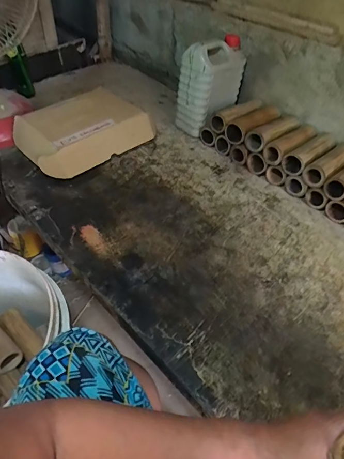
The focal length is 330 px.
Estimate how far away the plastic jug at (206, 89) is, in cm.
93.1
